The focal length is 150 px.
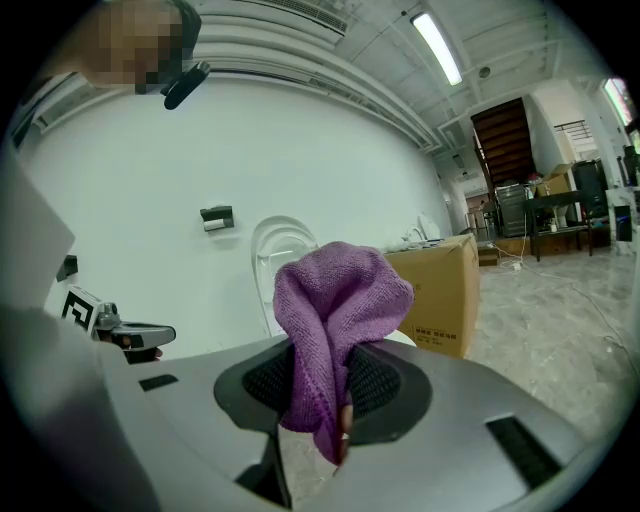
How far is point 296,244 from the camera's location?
77.2 centimetres

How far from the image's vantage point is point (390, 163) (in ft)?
6.000

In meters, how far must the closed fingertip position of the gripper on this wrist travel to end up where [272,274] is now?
0.562

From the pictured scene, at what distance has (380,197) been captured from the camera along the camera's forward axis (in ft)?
5.145

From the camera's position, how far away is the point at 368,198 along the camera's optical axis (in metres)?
1.455

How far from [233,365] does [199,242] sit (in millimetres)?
926

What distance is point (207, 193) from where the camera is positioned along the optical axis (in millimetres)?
739

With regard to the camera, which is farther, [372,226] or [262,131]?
[372,226]

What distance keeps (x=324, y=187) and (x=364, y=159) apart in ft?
2.588

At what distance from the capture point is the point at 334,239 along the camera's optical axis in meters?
1.173

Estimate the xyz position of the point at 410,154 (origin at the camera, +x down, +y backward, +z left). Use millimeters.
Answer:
(-1970, -2336, -1685)

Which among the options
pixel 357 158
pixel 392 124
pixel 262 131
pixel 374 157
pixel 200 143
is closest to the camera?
pixel 200 143

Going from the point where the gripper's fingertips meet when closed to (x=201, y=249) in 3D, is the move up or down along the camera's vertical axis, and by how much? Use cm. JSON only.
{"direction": "up", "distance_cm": 9.4}

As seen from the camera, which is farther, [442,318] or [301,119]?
[301,119]

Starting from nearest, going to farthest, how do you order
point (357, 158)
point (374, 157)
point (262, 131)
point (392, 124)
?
point (262, 131) → point (357, 158) → point (374, 157) → point (392, 124)

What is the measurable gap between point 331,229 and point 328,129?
1115 millimetres

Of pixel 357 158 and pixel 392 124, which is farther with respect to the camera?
pixel 392 124

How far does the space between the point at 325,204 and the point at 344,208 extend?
0.195 m

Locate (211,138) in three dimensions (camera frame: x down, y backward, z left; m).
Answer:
(-0.820, -0.742, 0.769)

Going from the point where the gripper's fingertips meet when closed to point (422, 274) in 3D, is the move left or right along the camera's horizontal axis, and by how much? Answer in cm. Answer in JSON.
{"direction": "right", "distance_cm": 50.5}

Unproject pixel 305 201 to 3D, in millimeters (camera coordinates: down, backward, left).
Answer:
(-411, -1077, 127)

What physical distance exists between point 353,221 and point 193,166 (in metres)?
1.271

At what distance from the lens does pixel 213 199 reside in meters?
0.757

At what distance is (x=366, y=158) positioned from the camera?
154.3cm

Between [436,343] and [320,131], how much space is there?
1.916 metres

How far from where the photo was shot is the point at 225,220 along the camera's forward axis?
715 millimetres

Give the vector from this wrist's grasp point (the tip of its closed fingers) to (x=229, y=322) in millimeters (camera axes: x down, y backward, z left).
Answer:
(320, -634, 522)
